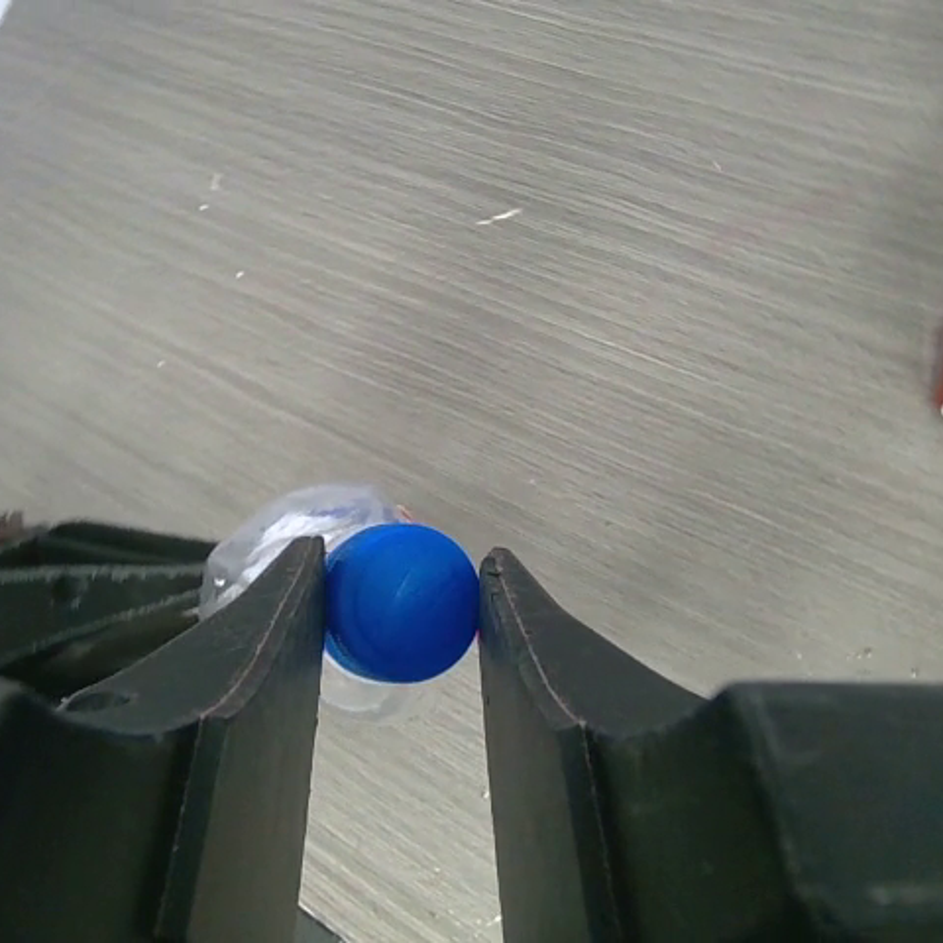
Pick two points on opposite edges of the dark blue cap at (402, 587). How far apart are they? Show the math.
Physical size ≈ 2.9 cm
Edges: (402, 523), (402, 682)
Size in pixels = 682 - 523 = 159 px
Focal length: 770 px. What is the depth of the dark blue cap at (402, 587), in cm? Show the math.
Distance from the camera = focal length * physical size / size in pixels = 770 * 2.9 / 159 = 14.0 cm
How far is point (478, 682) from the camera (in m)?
0.384
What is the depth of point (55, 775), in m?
0.045
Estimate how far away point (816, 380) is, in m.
0.357
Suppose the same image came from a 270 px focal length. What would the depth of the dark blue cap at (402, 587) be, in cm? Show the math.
Distance from the camera = focal length * physical size / size in pixels = 270 * 2.9 / 159 = 4.9 cm
